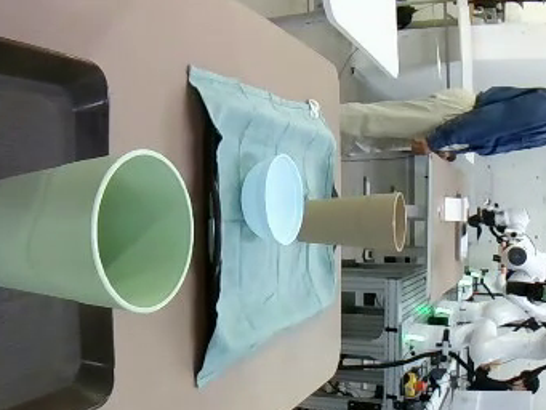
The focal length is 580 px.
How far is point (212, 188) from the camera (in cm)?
68.8
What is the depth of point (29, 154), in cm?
44.8
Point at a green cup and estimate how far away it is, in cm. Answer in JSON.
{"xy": [29, 245], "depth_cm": 30.9}
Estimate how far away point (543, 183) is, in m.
5.553
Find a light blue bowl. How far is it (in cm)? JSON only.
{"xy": [274, 186], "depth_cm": 75.6}
